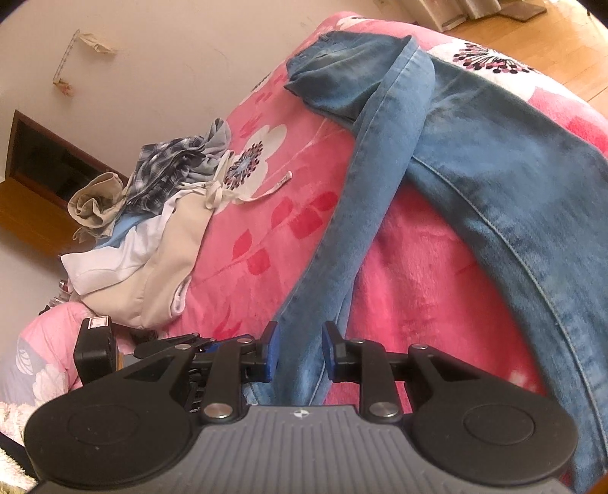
As far as I can tell, the spot at 230,185 is 23.1 inches from the camera.
For the spot at 520,333 versus the spot at 432,273, the deeper object is the spot at 432,273.
The distance separating the spot at 100,453 and the spot at 432,273 is roughly 9.5 inches.
The depth of the spot at 95,170 is 69.3 inches.
Along the camera's viewing axis, the spot at 207,417 is 2.2 inches out.
When the spot at 243,75 and the spot at 100,453 are compared by distance to the camera, the closer is the spot at 100,453.
As the crow flies, the spot at 520,333 to the spot at 207,417 is 7.7 inches.
